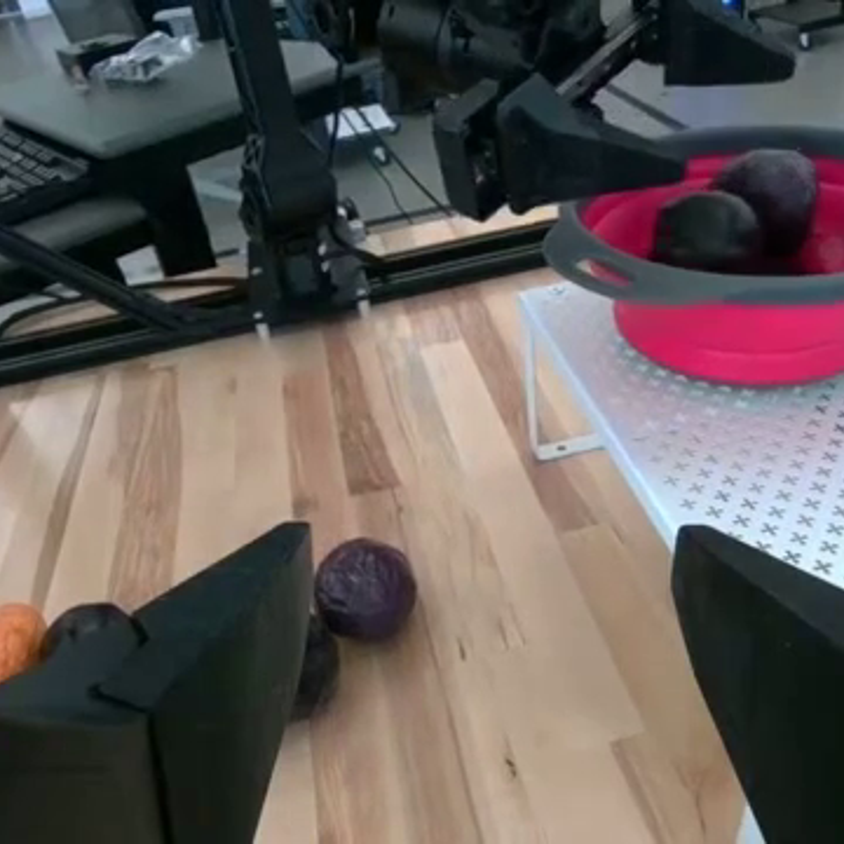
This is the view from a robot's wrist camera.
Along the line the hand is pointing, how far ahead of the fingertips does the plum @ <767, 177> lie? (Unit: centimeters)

30.9 cm

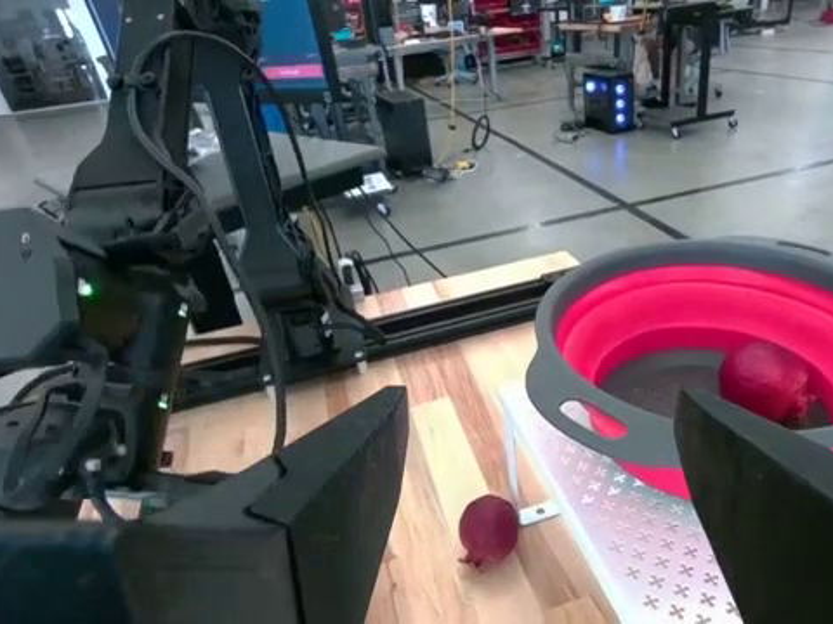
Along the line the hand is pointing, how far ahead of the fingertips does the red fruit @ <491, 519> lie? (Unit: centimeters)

24.8 cm

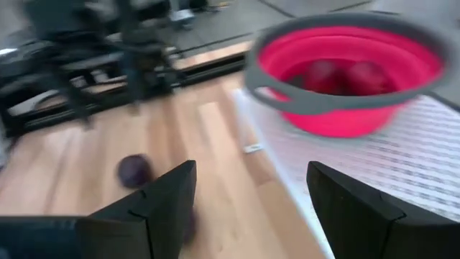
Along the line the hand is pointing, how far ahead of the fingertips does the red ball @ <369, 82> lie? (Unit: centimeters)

18.4 cm

